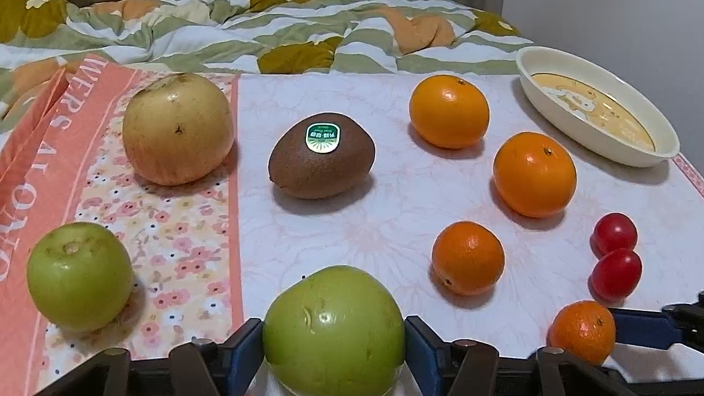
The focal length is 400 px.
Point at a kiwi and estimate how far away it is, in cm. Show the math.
Pixel: (321, 163)
Edges: (286, 195), (358, 123)
Apparent size = √((358 - 286)² + (195 - 123)²) = 102 px
Actual size ≈ 5.9 cm
Depth = focal length · actual size / apparent size = 400 · 5.9 / 102 = 23.1 cm
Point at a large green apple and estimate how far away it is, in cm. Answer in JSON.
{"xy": [333, 337], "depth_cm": 12.5}
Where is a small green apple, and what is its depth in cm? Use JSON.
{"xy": [79, 275], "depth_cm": 14.5}
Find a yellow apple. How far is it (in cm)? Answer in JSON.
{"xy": [178, 128], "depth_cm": 20.7}
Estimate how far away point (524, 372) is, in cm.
9.7
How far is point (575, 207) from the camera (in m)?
0.26
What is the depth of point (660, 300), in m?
0.21
